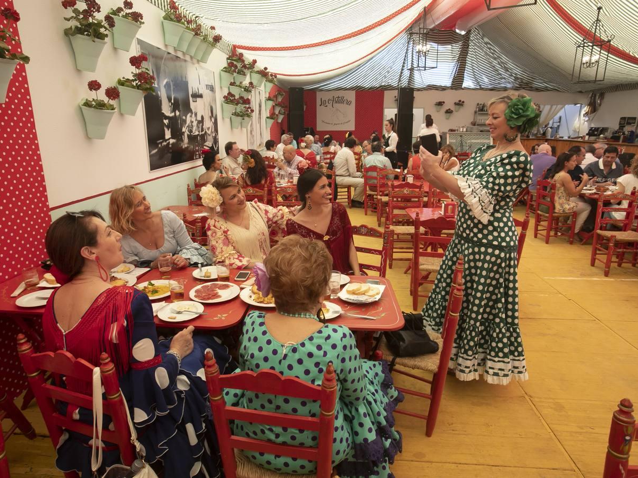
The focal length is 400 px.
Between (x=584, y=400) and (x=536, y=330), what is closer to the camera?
(x=584, y=400)

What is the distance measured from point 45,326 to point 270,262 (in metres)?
0.93

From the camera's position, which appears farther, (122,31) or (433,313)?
(122,31)

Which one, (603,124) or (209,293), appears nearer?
(209,293)

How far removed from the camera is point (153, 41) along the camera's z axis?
484 cm

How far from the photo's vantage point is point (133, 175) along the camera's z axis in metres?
4.39

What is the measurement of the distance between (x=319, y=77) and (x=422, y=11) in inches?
177

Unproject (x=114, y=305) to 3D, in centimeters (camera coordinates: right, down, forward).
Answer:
(-78, 25, 150)

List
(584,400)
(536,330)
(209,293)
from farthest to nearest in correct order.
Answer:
(536,330), (584,400), (209,293)

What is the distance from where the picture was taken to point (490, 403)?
9.00 feet

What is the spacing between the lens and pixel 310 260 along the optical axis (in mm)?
1498

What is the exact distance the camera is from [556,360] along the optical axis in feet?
10.7

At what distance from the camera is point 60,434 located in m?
1.53

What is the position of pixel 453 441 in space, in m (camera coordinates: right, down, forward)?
(0.79, 1.19, 2.39)

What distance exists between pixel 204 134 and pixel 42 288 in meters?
4.65

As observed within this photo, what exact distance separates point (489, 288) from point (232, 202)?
1926 mm

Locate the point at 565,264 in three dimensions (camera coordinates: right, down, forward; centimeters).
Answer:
(328, 34, 547)

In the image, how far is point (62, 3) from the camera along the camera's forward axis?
2.99 m

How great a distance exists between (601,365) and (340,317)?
8.05 feet

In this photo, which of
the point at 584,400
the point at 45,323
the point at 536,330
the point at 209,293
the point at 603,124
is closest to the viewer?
the point at 45,323

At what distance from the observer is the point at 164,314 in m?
2.04

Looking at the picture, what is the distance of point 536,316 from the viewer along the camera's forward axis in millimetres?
3985

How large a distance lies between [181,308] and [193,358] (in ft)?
0.93
